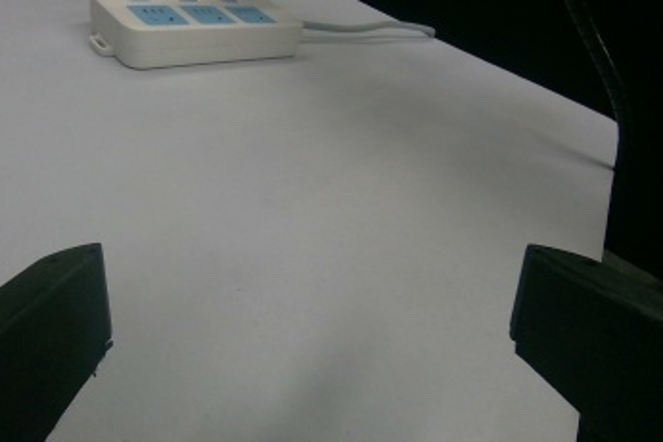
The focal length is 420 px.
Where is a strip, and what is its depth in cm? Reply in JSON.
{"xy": [196, 29], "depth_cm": 29.5}
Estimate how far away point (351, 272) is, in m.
0.21
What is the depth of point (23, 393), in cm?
6.3
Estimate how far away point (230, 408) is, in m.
0.15
